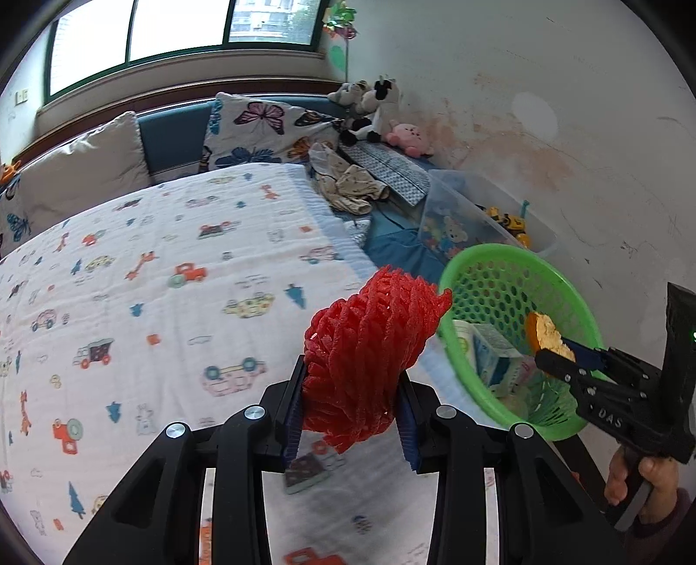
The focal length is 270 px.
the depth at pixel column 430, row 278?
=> 781 mm, roughly.
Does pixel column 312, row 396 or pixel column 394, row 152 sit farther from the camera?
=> Pixel column 394, row 152, I'd say.
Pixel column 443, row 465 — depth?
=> The depth is 61 mm.
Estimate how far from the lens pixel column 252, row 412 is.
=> Approximately 74 mm.
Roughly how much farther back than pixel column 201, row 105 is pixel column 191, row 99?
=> 136 mm farther.
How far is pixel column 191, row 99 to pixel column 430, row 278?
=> It comes to 1406 mm.
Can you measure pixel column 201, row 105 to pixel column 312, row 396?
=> approx 1209 mm
